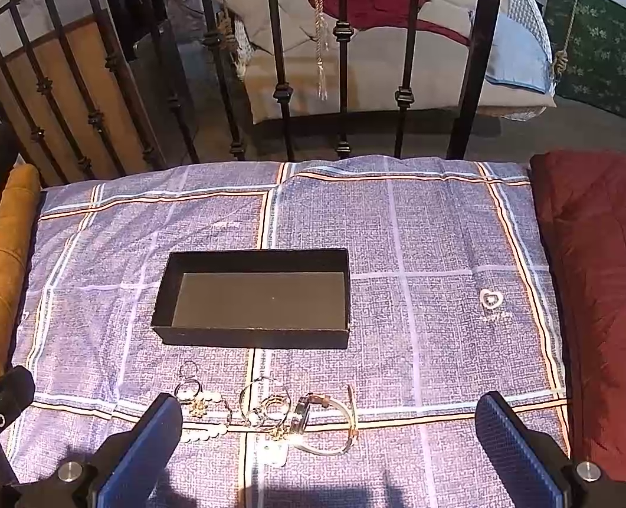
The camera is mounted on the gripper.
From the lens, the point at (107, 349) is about 35.7 centimeters away.
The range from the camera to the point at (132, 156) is 80.3 centimeters.
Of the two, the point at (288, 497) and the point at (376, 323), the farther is the point at (376, 323).
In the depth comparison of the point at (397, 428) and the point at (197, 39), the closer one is the point at (397, 428).
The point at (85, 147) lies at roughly 77.5 centimeters from the camera.
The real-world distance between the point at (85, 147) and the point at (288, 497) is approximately 90.8 centimeters.
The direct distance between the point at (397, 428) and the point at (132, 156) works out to 83.5 centimeters.
